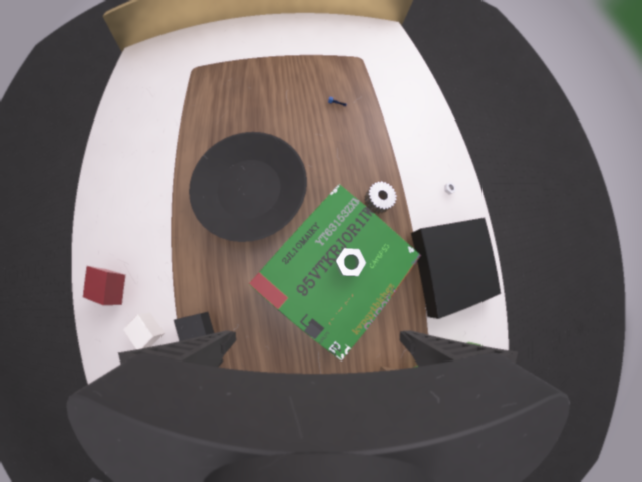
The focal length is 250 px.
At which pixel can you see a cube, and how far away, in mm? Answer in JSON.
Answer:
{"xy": [103, 286], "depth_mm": 209}

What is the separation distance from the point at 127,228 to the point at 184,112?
187mm

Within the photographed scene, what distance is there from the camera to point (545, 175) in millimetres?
1554

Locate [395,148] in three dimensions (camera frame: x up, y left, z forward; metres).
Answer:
(0.134, -0.108, 0.333)

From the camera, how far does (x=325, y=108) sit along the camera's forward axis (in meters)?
0.331

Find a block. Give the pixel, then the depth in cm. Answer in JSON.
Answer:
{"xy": [143, 330], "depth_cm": 21.7}

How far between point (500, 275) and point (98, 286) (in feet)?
1.805

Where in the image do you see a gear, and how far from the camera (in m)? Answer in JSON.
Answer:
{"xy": [384, 194], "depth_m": 0.301}

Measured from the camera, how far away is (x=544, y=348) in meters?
1.239

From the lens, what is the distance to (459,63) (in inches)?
65.69

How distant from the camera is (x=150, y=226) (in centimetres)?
26.9

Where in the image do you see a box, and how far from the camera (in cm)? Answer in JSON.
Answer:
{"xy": [319, 281], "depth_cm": 25.0}

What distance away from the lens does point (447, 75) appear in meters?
1.585

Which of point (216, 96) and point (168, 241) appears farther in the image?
point (216, 96)

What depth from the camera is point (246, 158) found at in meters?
0.296

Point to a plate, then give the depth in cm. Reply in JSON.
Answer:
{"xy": [248, 186], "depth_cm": 29.0}

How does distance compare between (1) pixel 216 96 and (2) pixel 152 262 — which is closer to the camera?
(2) pixel 152 262

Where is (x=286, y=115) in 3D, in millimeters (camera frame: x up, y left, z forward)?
(176, 49, 321)

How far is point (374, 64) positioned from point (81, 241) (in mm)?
563

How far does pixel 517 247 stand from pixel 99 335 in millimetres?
1984

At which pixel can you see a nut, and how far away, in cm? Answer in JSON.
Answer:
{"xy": [355, 257], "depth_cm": 25.2}

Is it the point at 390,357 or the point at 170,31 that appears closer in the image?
the point at 390,357

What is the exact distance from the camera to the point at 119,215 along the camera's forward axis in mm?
265
